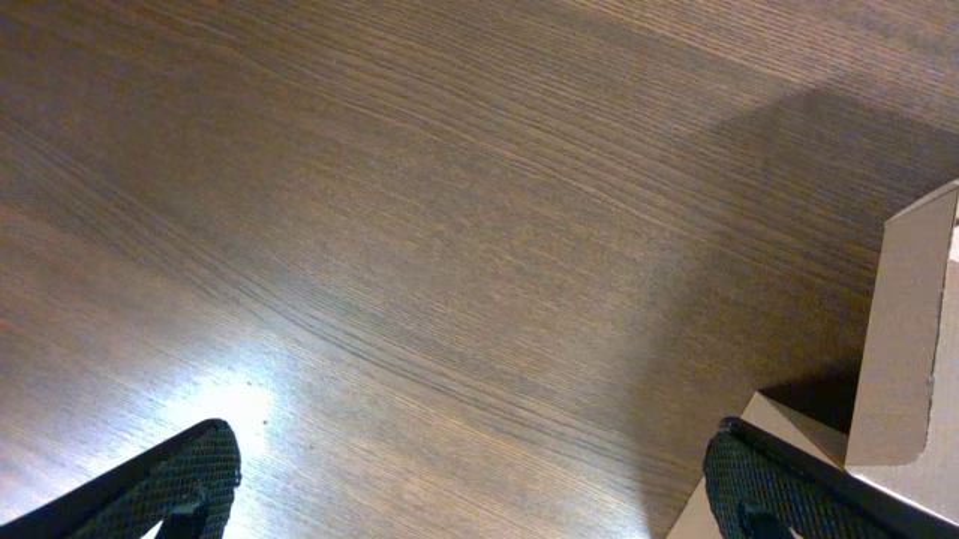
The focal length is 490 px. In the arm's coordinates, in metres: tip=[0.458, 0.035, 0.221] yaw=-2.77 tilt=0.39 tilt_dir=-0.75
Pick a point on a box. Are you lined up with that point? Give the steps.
Box: pixel (904, 433)
Spot straight below the gripper: (540, 285)
Error right in the picture ≈ 0.149 m
Error up in the picture ≈ -0.038 m
Picture right, in the arm's axes = (cos(yaw), sin(yaw)) = (cos(-2.77), sin(-2.77)) = (-0.932, -0.363)
Picture up, in the arm's axes = (-sin(yaw), cos(yaw)) = (0.363, -0.932)
Move = error right × picture right + error up × picture up = 0.149 × (-0.932, -0.363) + (-0.038) × (0.363, -0.932) = (-0.153, -0.019) m
New position = tip + move = (0.458, 0.035) + (-0.153, -0.019) = (0.305, 0.016) m
Length of the move = √((-0.153)² + (-0.019)²) = 0.154 m
Lined up (within 0.02 m)? 0.154 ≥ 0.02, so no
